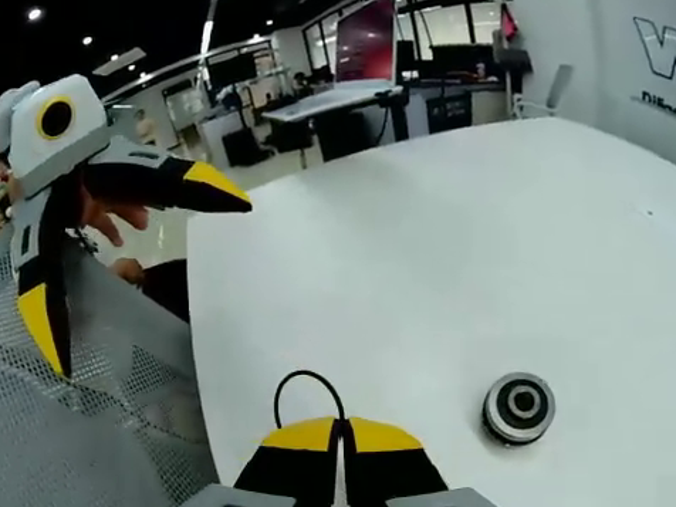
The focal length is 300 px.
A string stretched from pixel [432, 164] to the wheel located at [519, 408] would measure 42.3cm.
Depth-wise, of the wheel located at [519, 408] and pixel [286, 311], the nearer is the wheel located at [519, 408].
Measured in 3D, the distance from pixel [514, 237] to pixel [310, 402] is 24.8cm.
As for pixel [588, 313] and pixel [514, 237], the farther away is pixel [514, 237].
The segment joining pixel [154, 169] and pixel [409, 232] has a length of 24.5cm.
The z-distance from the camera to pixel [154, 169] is 15.8cm.
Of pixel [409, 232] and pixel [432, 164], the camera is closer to pixel [409, 232].
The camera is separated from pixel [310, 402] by 17.1cm.
